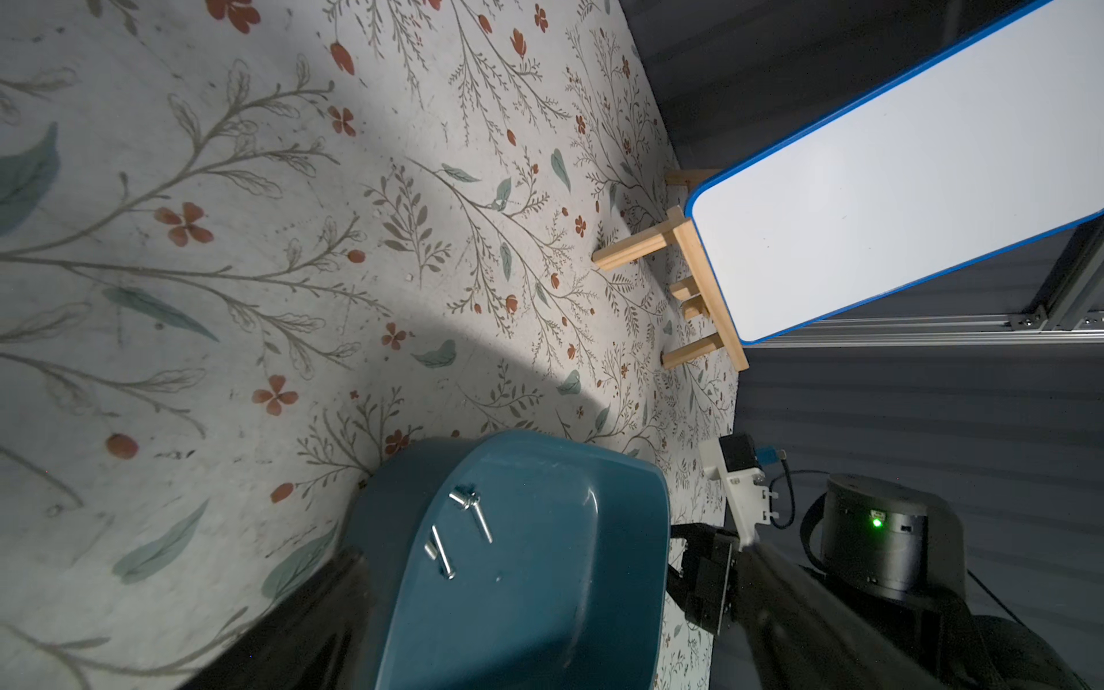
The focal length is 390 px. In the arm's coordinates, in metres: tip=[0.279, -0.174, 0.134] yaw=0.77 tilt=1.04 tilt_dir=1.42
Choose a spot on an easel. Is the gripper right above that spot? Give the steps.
Easel: pixel (696, 291)
Spot straight below the gripper: (414, 516)
Gap right in the picture ≈ 0.285 m
Gap up in the picture ≈ 0.118 m
Picture right, in the arm's axes = (cos(yaw), sin(yaw)) = (cos(0.77), sin(0.77)) = (0.718, 0.696)
Picture up, in the arm's axes = (-sin(yaw), cos(yaw)) = (-0.696, 0.718)
Move = gap right · picture right + gap up · picture up = 0.285 · (0.718, 0.696) + 0.118 · (-0.696, 0.718) = (0.123, 0.283) m
New position = tip + move = (0.279, -0.174) + (0.123, 0.283) = (0.402, 0.109) m
Distance to move = √(0.123² + 0.283²) = 0.309 m
Lined up (within 0.02 m)? 0.309 ≥ 0.02, so no
